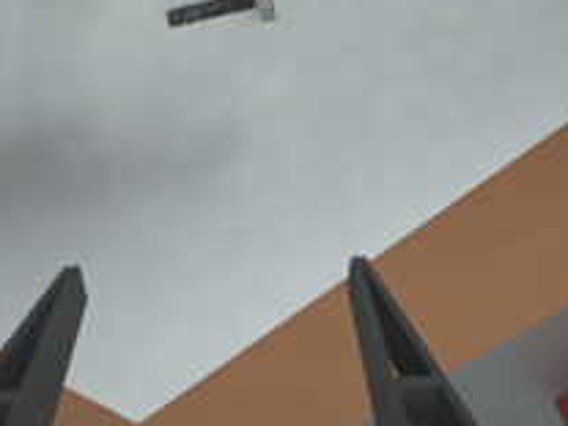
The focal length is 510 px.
Q1. Calculate the distance from the point at x=462, y=320 to the bolt seen at x=229, y=4. (in inches) Leave out the unit.
A1. 9.1

Q2. how far away is the point at x=462, y=320 from the camera in this shot
(in inches) Leave out the unit.
A2. 12.7

Q3. Tell me how far into the scene the bolt seen at x=229, y=4 sits, measured from the camera. (in inches) Leave out the unit.
A3. 7.1

Q4. For this image, is the point at x=338, y=215 less than 7.6 in away from the camera?
A4. no

